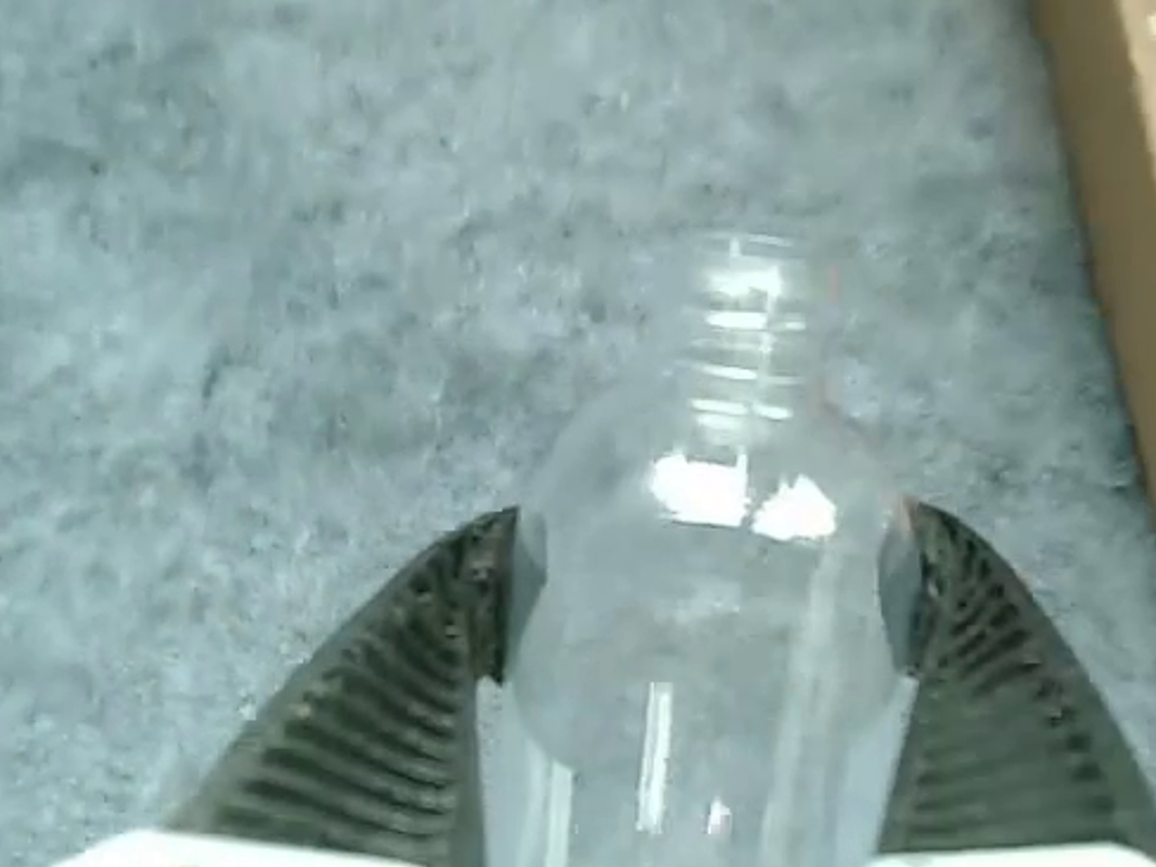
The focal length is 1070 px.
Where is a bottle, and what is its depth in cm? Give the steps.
Position in the image: (709, 619)
Endpoints: (512, 561), (913, 598)
Apparent size = sqrt((913 - 512)**2 + (598 - 561)**2) = 403 px
Real size ~ 4.3 cm
Depth = focal length * real size / apparent size = 1070 * 4.3 / 403 = 11.4 cm
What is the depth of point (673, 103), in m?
0.231
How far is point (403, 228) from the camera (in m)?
0.226
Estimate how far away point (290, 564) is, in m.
0.218
